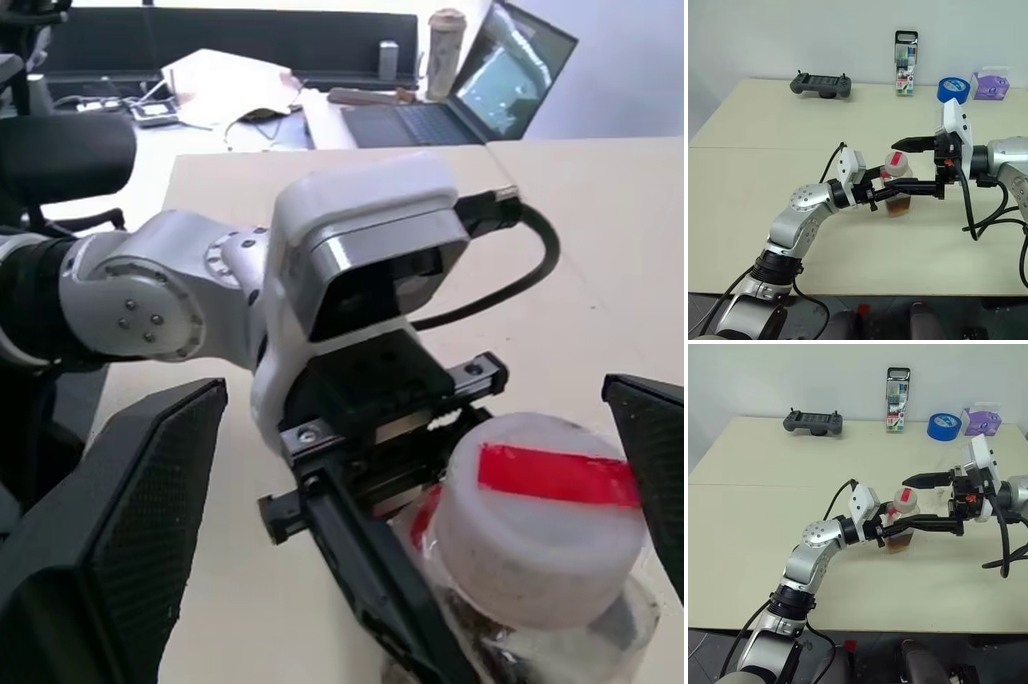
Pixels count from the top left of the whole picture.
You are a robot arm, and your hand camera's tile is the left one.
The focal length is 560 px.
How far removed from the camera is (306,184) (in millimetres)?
142

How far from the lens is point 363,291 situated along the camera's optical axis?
0.15m

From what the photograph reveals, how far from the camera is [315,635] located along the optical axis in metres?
0.27

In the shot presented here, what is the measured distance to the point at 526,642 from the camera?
0.408 ft

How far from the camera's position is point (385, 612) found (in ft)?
0.45

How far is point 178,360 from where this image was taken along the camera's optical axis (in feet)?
0.88

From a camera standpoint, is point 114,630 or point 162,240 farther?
point 162,240

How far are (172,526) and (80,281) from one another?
0.20m

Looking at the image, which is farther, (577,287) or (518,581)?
(577,287)

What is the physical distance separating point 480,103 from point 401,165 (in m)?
1.03

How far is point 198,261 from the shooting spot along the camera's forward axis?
0.24 metres

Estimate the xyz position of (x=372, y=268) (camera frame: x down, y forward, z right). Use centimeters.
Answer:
(-1.8, 14.1, 0.8)

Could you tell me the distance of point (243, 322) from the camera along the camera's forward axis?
0.780 feet

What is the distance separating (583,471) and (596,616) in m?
0.03

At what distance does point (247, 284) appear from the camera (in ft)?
0.74

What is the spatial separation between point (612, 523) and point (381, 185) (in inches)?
3.74

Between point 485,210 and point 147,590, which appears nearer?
point 147,590

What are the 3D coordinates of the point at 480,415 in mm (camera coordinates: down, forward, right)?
(25, 190, 47)

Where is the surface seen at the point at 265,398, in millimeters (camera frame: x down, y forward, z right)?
(19, 194, -26)

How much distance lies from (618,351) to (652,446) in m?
0.37

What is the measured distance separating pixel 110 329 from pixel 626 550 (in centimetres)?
22.4

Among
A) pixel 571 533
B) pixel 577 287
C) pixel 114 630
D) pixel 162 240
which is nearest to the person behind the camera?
pixel 114 630

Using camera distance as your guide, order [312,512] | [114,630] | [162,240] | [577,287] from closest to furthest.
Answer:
1. [114,630]
2. [312,512]
3. [162,240]
4. [577,287]
